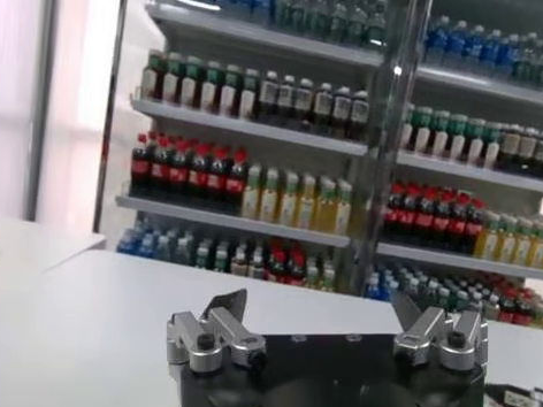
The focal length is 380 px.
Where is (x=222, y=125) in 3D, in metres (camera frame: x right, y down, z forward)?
(-0.180, -0.288, 1.430)

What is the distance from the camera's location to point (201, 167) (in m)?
1.446

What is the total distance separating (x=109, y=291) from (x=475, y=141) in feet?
4.682

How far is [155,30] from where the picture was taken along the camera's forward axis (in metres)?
1.549

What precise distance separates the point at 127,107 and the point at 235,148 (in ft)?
1.529

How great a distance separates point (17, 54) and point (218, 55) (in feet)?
3.505

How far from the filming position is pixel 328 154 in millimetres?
1724

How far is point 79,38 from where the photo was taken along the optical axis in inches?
82.53

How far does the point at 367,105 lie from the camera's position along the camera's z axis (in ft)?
4.736

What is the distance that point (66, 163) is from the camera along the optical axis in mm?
2178

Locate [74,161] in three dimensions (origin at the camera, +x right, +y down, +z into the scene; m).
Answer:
(-1.094, -0.233, 2.178)

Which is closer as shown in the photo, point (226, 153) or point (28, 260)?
point (28, 260)

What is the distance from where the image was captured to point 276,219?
1.477 m

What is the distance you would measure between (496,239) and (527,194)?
0.495 m

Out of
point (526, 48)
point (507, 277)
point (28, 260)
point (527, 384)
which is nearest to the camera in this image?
point (527, 384)

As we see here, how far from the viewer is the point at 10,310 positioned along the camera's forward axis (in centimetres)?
42.7

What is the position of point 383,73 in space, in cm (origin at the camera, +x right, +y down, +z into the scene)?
(41.8, -48.5, 139.0)

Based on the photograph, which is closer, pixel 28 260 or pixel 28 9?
pixel 28 260

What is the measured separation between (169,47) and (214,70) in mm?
397

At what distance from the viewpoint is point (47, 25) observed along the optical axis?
6.549 feet

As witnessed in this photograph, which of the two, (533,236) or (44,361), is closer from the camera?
(44,361)

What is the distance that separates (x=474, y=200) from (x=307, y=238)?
2.346ft

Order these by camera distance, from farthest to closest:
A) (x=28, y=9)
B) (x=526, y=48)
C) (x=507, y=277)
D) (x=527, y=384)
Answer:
(x=28, y=9), (x=507, y=277), (x=526, y=48), (x=527, y=384)
